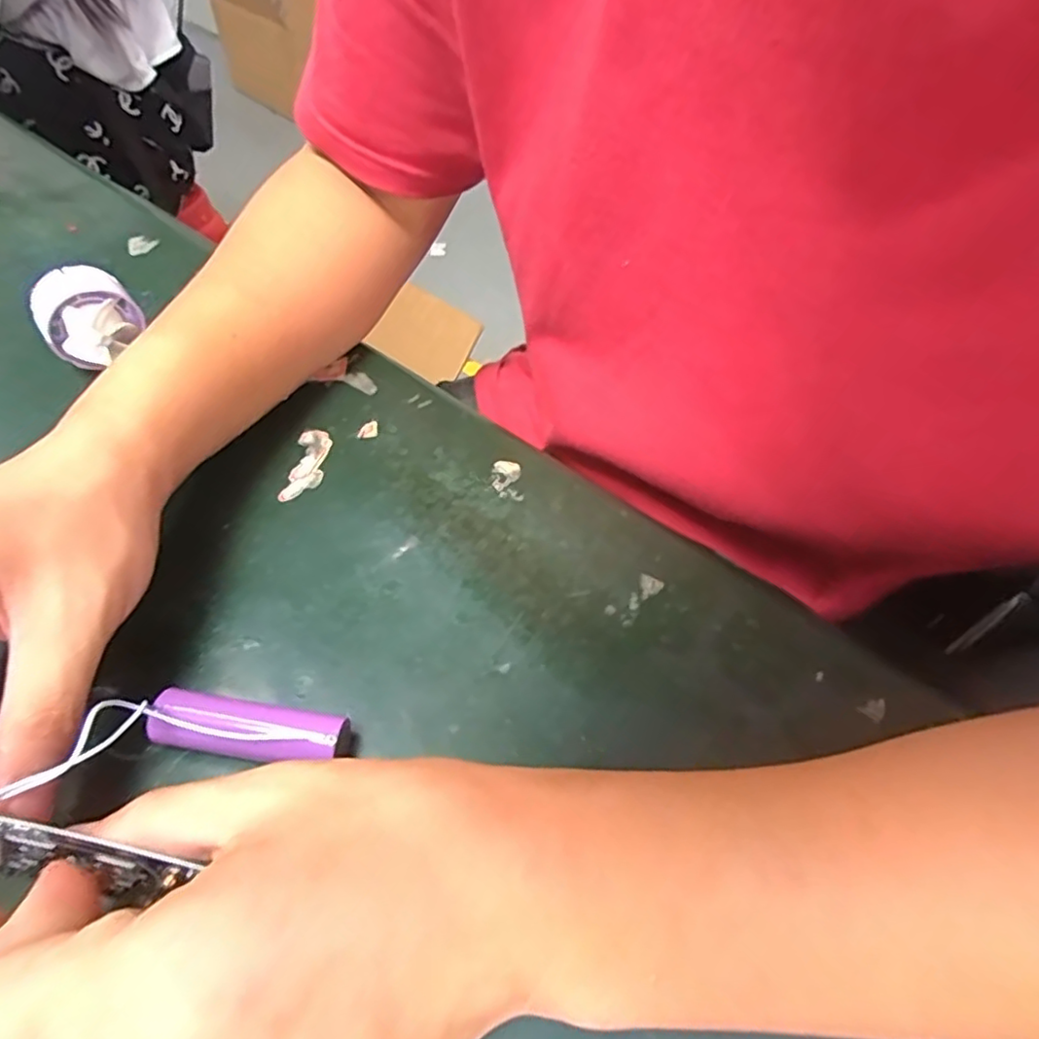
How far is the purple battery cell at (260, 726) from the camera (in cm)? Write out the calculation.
Edge pixels: (149, 713), (350, 748)
Physical span ≈ 6.9 cm
Apparent span = √((350 - 149)² + (748 - 713)²) = 204 px
Focal length ≈ 620 px
Depth = focal length · physical span / apparent span = 620 · 6.9 / 204 = 21.0 cm
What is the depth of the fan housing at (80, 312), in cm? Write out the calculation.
Edge pixels: (44, 274), (121, 352)
Physical span ≈ 5.8 cm
Apparent span = √((121 - 44)² + (352 - 274)²) = 110 px
Depth = focal length · physical span / apparent span = 620 · 5.8 / 110 = 32.7 cm
